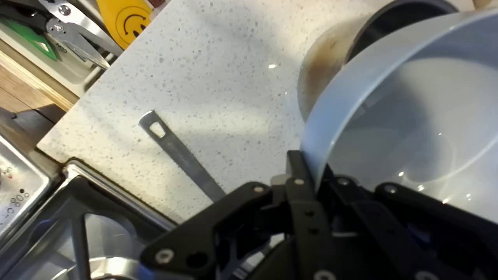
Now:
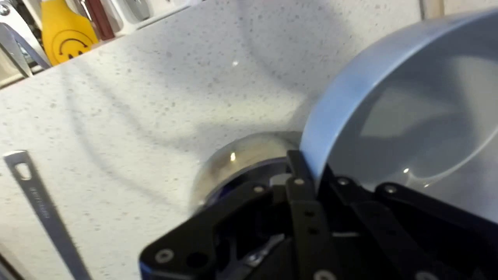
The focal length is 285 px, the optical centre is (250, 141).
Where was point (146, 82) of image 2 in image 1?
[229, 9]
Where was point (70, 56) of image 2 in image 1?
[135, 32]
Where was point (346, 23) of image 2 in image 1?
out of view
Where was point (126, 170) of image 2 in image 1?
[237, 100]
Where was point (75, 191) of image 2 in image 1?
[203, 134]
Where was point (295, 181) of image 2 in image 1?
on the gripper
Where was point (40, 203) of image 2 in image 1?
[179, 156]
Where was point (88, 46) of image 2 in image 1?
[146, 17]
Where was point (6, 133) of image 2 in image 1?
[132, 100]
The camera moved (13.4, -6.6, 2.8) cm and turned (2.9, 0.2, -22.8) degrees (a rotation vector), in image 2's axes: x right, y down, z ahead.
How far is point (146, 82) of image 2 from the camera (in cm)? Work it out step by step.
In image 1: (229, 9)
Lens distortion: small
With the camera's turn undone = (229, 9) rotated by (-2.9, -0.2, 22.8) degrees = (277, 28)
Shift in x = 277 − 146 = 131 px
Pixels from centre = 277 − 250 = 27 px
Depth = (focal length × move right − pixels from centre × move ahead) / shift = (285 × 13.4 − 27 × 2.8) / 131 = (3819 − 75.6) / 131 = 3743.4 / 131 = 28.6 cm
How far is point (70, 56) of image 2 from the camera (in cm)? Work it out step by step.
In image 1: (135, 32)
Lens distortion: small
With the camera's turn undone = (135, 32) rotated by (-2.9, -0.2, 22.8) degrees = (184, 13)
Shift in x = 184 − 70 = 114 px
Pixels from centre = 184 − 250 = -66 px
Depth = (focal length × move right − pixels from centre × move ahead) / shift = (285 × 13.4 − (-66) × 2.8) / 114 = (3819 − (-184.8)) / 114 = 4003.8 / 114 = 35.1 cm
